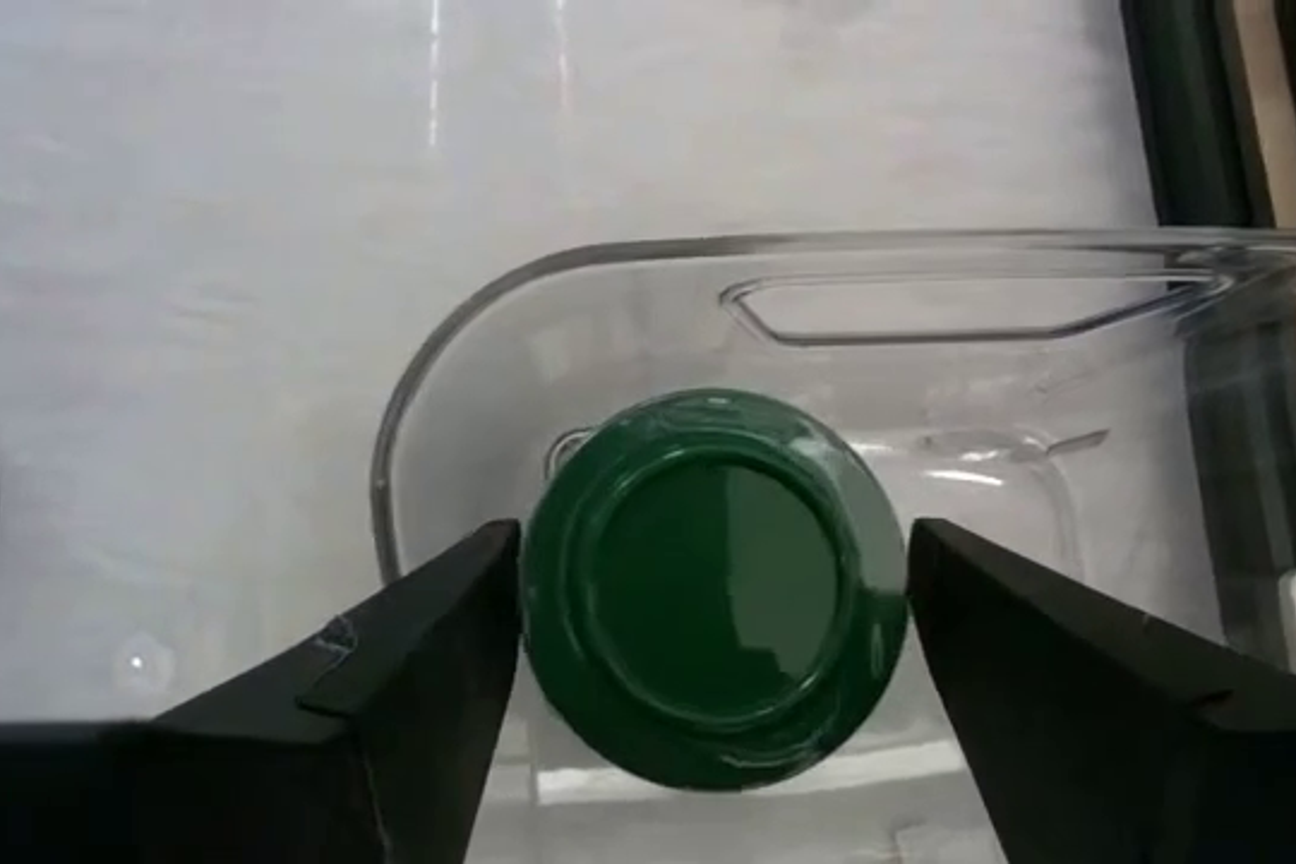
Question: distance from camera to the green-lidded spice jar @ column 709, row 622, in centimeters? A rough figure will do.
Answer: Looks like 9 centimeters.

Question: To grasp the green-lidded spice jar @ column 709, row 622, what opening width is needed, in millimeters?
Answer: About 44 millimeters.

